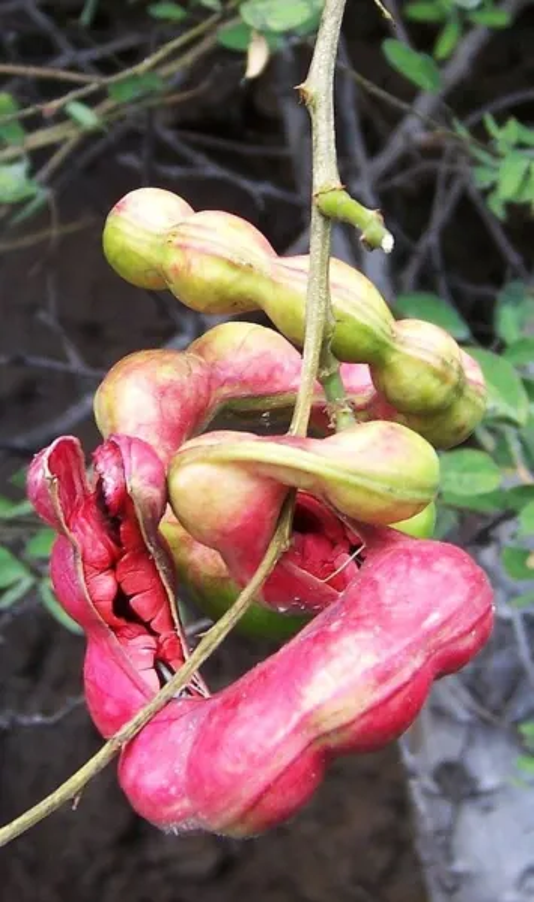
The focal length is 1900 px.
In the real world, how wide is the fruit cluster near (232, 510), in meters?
0.056 m
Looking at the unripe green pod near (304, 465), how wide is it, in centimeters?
1.4 cm
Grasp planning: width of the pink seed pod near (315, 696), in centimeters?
1.6 cm
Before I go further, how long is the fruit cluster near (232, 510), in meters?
0.082 m
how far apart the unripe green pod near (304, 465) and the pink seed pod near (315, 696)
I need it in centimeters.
2.9 cm
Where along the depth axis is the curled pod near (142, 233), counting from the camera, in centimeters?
29.1 cm
